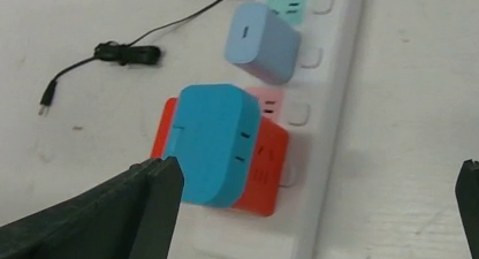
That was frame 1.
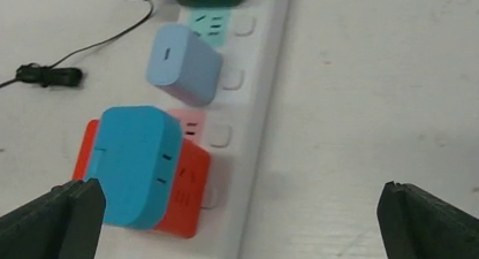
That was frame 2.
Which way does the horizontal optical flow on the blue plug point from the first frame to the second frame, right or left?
left
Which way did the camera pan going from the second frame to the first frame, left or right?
left
